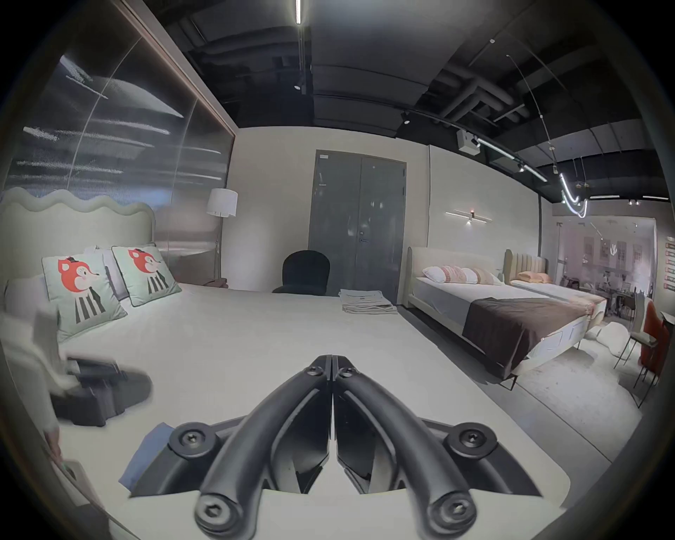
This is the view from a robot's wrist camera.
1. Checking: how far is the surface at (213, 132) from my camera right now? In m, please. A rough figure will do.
Around 1.89 m.
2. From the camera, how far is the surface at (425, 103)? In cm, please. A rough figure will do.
Its depth is about 248 cm.
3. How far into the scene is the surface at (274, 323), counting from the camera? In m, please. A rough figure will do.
Maybe 0.83 m.
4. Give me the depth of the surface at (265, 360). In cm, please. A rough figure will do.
54 cm, roughly.
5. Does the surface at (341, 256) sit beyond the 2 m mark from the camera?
yes
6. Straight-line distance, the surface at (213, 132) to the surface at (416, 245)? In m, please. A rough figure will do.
~3.42 m
